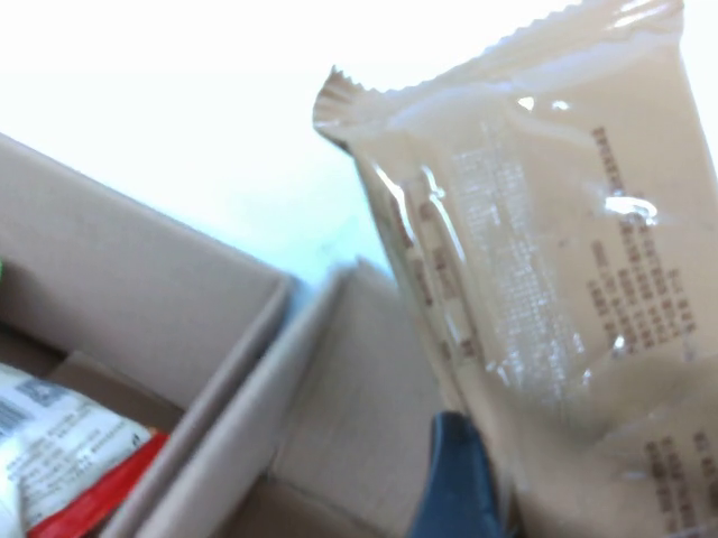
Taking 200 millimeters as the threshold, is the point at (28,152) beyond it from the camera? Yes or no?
Yes.
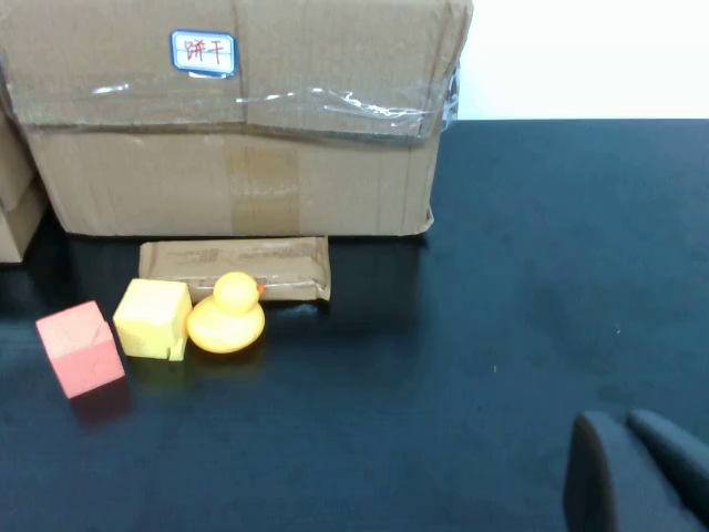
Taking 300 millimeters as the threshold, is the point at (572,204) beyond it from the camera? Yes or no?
Yes.
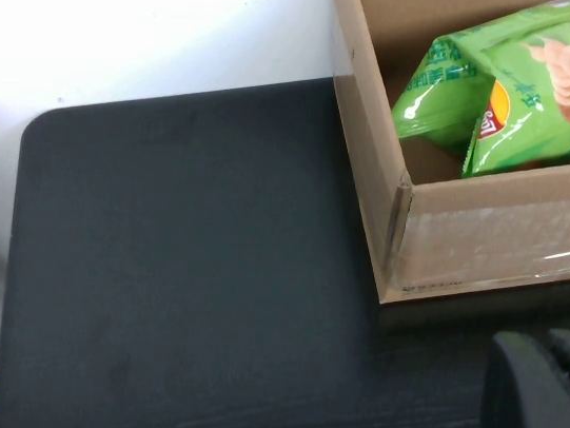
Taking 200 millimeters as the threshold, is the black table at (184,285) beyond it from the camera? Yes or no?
Yes.
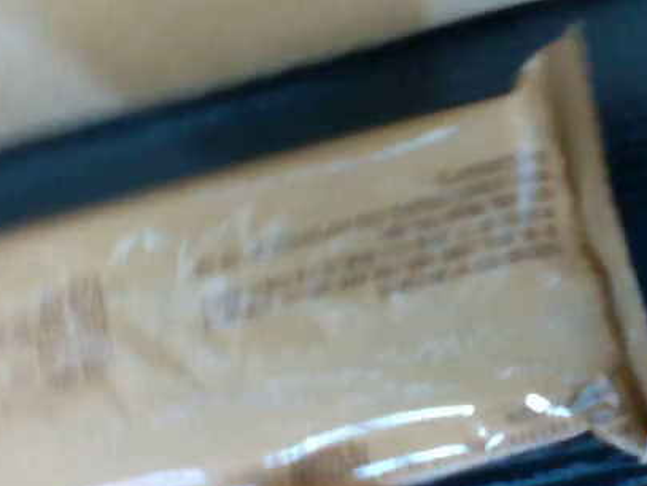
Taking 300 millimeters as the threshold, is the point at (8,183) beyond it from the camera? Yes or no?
No.
